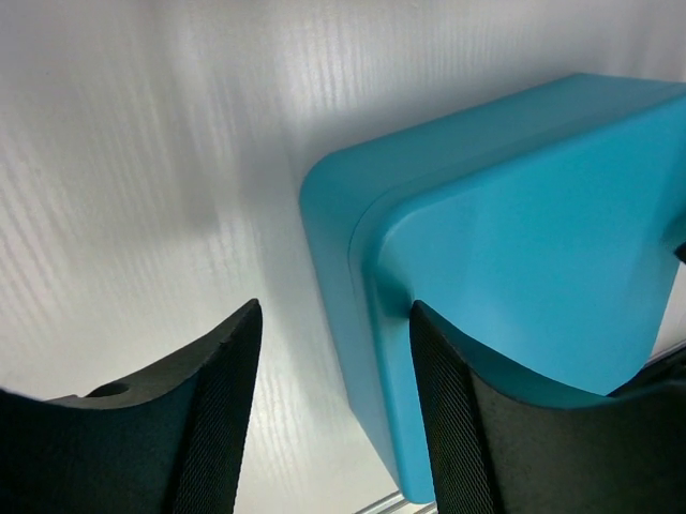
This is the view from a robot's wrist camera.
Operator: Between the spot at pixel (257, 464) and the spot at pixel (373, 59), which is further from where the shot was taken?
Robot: spot at pixel (257, 464)
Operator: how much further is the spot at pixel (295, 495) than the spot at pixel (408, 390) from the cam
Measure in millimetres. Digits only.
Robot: 108
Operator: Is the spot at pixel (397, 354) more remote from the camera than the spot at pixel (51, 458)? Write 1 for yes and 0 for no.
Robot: 1
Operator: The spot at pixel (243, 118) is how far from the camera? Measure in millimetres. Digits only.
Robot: 160
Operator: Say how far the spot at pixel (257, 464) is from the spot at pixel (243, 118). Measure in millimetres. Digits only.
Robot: 199
